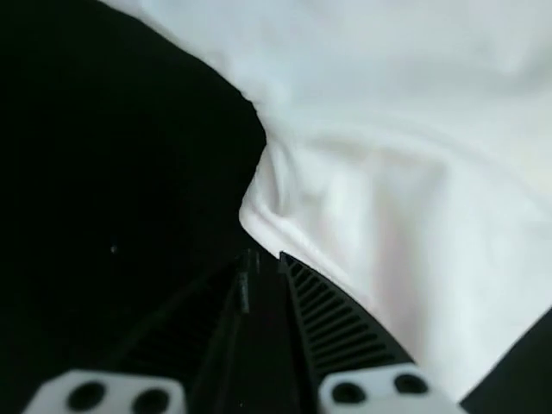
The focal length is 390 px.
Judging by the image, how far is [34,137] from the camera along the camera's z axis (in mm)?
159

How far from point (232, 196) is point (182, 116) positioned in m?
0.038

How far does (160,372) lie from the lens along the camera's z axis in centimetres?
8.2

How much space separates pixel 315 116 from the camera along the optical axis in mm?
151

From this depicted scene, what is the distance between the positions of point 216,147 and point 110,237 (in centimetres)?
6.4

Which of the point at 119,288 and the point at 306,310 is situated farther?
the point at 119,288

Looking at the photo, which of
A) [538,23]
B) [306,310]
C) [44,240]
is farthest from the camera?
[44,240]

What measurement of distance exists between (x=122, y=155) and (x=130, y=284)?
0.200ft

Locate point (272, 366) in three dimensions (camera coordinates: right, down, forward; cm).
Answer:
(0.0, 8.2, 19.5)

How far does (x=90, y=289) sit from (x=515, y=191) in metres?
0.189

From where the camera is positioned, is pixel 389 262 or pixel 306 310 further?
pixel 389 262

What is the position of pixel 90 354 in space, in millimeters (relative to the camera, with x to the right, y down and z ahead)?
(-91, 76, 197)

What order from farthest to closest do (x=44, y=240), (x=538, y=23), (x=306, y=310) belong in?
(x=44, y=240), (x=538, y=23), (x=306, y=310)

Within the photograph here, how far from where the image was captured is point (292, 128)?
15.1 cm

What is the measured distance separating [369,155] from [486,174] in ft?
0.152

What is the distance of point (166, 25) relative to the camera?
0.466ft

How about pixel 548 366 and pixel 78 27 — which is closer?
pixel 78 27

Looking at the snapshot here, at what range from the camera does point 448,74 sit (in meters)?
0.145

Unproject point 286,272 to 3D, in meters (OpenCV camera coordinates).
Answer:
(0.005, 0.022, 0.122)

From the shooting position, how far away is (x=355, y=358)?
0.282 feet

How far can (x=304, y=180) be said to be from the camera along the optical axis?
0.497ft

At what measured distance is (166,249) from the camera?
0.175 metres
